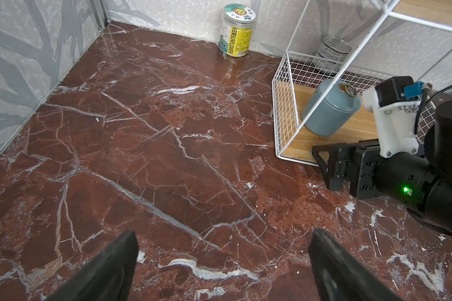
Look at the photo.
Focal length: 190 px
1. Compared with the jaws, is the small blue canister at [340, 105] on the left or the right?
Right.
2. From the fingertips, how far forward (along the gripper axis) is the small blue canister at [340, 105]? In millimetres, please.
232 millimetres.
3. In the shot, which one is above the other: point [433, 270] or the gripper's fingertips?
The gripper's fingertips.
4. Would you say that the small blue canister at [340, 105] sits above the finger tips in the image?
Yes.
